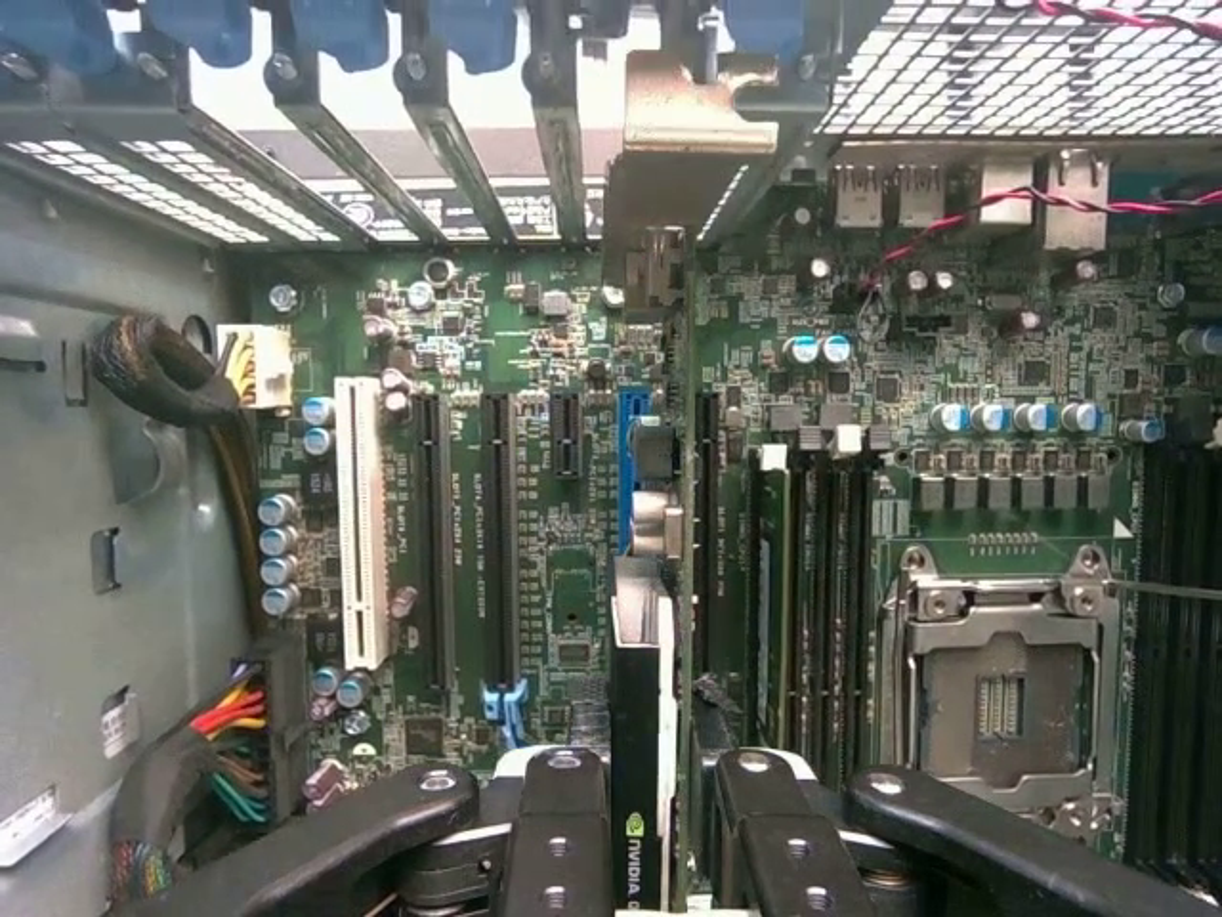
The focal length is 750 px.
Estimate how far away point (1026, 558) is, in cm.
23.4
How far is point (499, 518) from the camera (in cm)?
22.8
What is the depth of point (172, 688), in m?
0.197
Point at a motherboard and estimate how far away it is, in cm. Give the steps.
Position in the image: (913, 444)
Endpoints: (260, 453), (1138, 538)
Size in pixels = sqrt((1138 - 260)^2 + (538 - 453)^2) = 882 px
Actual size ≈ 27.5 cm
Depth = focal length * actual size / size in pixels = 750 * 27.5 / 882 = 23.4 cm
